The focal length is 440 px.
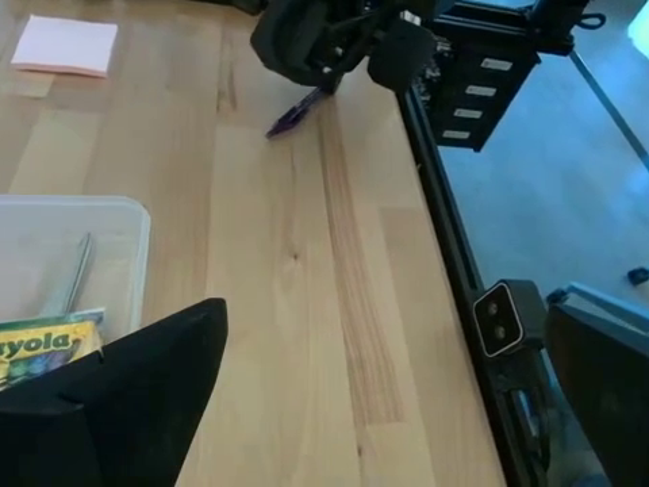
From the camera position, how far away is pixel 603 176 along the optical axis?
1.665 metres

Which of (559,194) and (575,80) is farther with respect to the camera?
(575,80)

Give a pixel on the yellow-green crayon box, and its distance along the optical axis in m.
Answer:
(12, 355), 0.227 m

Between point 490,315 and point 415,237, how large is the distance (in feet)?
0.325

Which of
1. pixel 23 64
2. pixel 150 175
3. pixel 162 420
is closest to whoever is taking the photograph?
pixel 162 420

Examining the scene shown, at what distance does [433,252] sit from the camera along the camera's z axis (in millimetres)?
369

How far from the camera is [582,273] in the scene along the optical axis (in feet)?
4.413

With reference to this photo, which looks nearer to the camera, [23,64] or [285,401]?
[285,401]

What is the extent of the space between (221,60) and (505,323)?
0.380 meters

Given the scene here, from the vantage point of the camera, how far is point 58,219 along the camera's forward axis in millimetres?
301

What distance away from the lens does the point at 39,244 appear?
30.5cm

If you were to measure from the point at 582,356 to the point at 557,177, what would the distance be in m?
1.745

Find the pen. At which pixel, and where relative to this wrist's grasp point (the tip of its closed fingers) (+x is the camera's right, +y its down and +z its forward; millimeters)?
(296,111), offset (-42, -148, 320)

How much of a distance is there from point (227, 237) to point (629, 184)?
6.121 feet

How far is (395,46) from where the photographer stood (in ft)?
1.160

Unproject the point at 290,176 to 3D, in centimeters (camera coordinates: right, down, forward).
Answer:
(-3.0, -5.9, 38.8)

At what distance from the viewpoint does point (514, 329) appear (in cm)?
28.0

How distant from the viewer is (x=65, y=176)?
347mm

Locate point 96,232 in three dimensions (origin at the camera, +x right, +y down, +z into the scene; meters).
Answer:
(-0.159, -0.008, 0.313)
